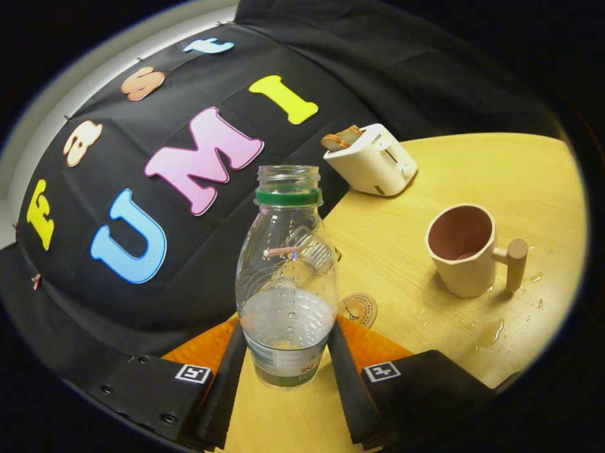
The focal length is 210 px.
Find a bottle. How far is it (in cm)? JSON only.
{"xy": [286, 279], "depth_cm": 9.2}
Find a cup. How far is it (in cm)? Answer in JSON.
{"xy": [459, 238], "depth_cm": 18.7}
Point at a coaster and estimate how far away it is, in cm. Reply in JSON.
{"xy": [358, 306], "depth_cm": 30.9}
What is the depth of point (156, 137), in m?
0.548
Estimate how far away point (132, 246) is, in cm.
56.8
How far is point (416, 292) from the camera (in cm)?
24.9
